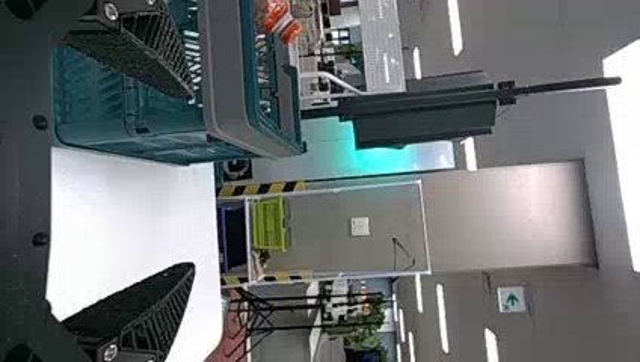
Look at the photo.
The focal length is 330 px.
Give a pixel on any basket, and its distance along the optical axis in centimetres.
<227, 91>, 34 centimeters
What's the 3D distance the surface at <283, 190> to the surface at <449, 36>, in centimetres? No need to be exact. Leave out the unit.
388
